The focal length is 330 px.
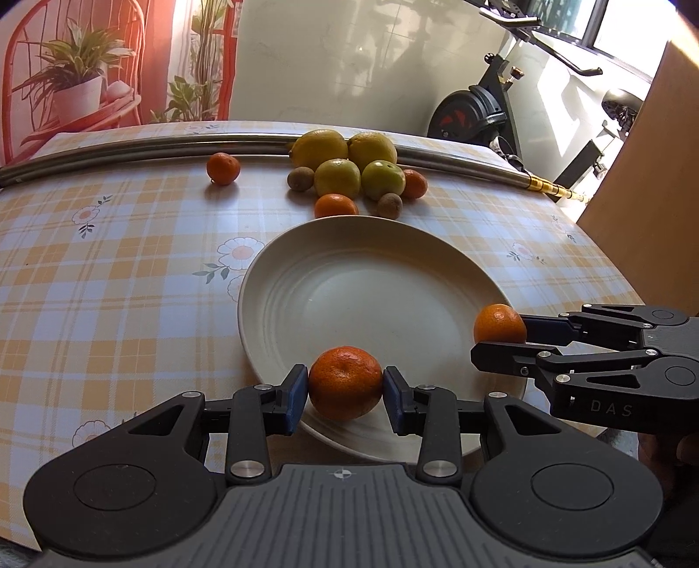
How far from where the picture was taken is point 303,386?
128mm

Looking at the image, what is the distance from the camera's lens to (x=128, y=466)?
0.052 metres

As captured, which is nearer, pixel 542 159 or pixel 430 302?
pixel 430 302

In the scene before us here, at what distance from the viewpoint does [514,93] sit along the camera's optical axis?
1155 millimetres

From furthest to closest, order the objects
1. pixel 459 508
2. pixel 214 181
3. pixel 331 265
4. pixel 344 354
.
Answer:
pixel 214 181, pixel 331 265, pixel 344 354, pixel 459 508

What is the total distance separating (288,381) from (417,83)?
1.672 meters

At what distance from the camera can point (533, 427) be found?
0.245ft

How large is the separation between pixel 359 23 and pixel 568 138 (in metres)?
1.007

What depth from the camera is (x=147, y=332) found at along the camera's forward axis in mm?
183

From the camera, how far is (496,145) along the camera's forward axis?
2.748 feet

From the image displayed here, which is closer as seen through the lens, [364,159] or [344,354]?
[344,354]

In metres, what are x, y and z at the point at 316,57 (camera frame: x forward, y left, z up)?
(1.133, 0.117, 1.025)

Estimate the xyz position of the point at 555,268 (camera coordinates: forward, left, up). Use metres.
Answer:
(0.347, -0.266, 0.034)

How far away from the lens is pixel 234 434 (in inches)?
2.90

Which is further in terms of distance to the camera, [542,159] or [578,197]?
[542,159]

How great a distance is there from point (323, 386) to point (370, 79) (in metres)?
1.551

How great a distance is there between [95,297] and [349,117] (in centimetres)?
150.1

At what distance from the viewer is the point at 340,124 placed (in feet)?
4.650

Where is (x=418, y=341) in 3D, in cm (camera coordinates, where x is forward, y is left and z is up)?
(22.4, -5.3, -3.2)

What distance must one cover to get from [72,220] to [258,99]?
4.088ft

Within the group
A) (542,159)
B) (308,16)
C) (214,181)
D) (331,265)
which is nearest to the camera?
(331,265)

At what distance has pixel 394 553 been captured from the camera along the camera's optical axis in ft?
0.127

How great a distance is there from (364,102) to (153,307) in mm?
1506
